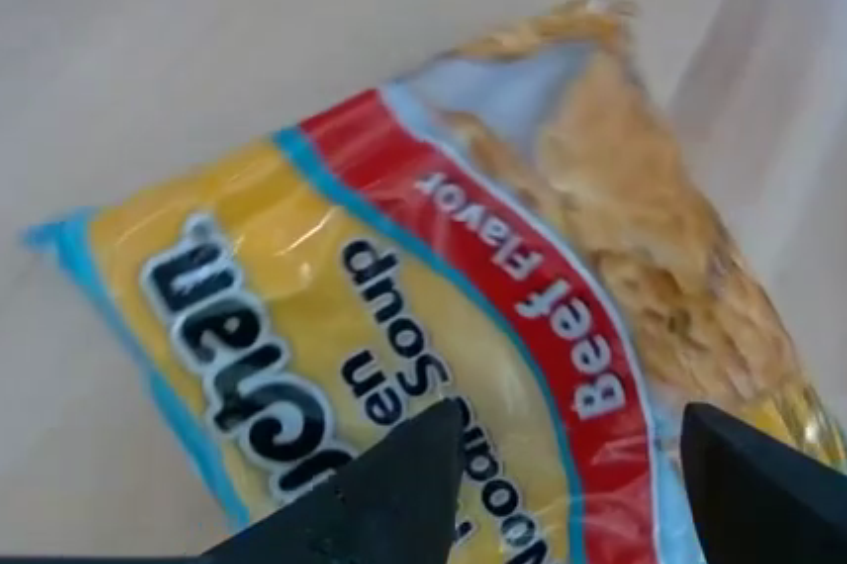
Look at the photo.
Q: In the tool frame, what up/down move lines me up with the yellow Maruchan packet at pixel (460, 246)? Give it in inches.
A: up: 1.1
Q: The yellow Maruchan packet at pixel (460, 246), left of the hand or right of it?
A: left
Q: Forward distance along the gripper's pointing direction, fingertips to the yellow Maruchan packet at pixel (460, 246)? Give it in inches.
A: 0.6
